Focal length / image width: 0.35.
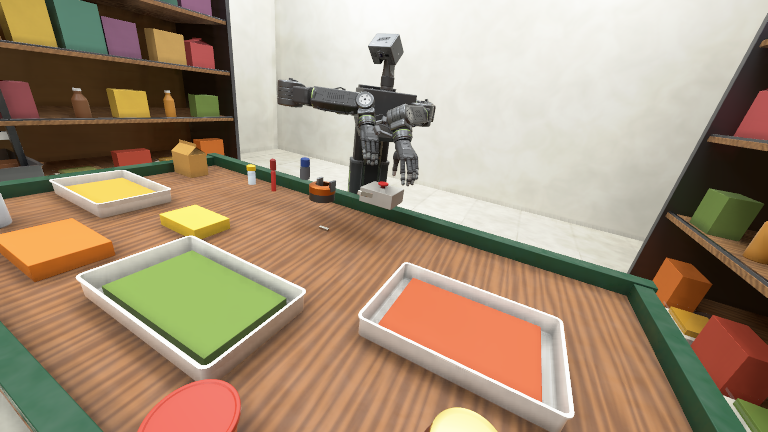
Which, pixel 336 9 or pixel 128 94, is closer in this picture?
pixel 128 94

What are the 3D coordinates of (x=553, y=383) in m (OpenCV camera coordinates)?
(0.337, 0.333, 0.571)

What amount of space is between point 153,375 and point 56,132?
3.335 meters

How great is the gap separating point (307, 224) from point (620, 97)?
12.415ft

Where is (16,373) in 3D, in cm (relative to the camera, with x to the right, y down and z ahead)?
(-55.1, 23.6, 43.0)

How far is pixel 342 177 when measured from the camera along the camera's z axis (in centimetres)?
436.7

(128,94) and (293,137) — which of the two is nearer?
(128,94)

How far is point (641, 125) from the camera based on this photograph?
3137mm

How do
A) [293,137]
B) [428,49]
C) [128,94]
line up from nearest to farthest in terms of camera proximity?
[128,94], [428,49], [293,137]

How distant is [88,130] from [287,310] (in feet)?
11.275

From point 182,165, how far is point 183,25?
8.611ft

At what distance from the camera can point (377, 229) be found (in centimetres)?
112.5

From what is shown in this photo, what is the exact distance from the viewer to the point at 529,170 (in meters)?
3.762

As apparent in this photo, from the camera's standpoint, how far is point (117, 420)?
1.394ft

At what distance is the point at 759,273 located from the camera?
41.54 inches

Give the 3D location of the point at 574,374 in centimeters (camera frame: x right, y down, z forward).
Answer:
(40.0, 33.3, 60.2)

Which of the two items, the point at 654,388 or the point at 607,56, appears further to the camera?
the point at 607,56

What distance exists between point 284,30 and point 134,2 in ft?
9.525

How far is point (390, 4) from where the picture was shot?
3.915 metres

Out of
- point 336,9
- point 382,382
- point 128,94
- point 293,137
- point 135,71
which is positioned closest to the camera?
point 382,382

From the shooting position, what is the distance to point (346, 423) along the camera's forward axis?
0.460m

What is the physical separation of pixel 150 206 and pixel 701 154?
2.647 meters

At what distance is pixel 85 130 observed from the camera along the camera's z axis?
104.84 inches
